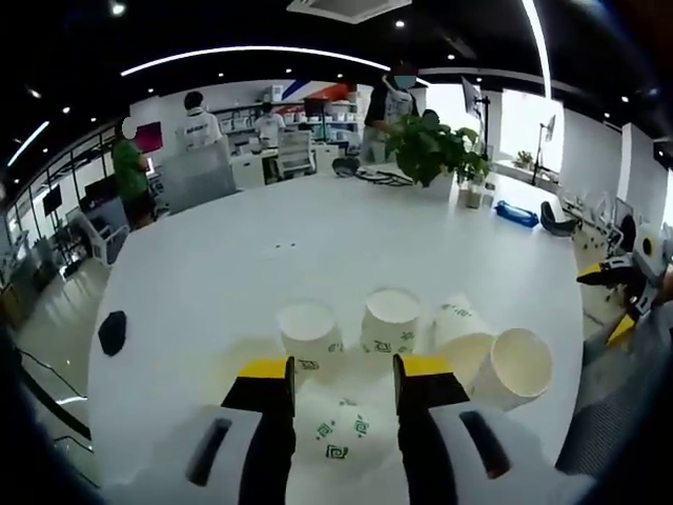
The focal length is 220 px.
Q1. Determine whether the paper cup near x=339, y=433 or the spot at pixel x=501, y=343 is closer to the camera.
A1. The paper cup near x=339, y=433.

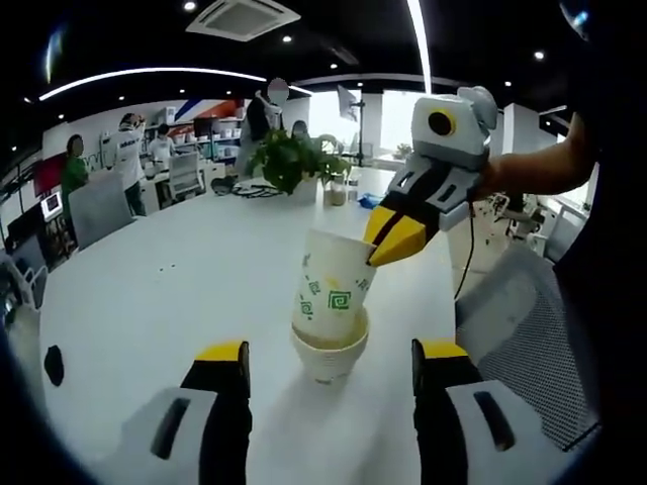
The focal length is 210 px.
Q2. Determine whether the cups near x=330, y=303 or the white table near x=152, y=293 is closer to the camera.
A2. The cups.

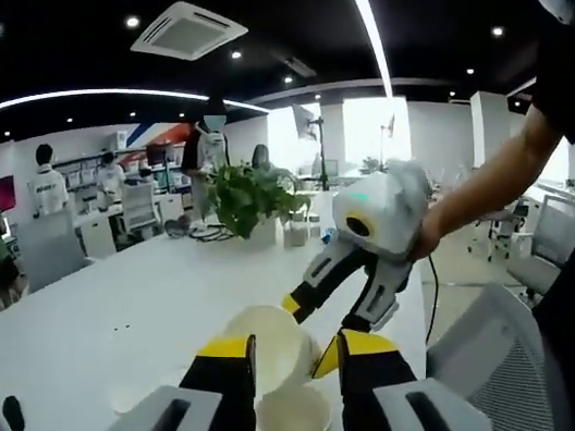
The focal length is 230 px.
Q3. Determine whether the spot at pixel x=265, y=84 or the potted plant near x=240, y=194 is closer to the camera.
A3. The potted plant near x=240, y=194.

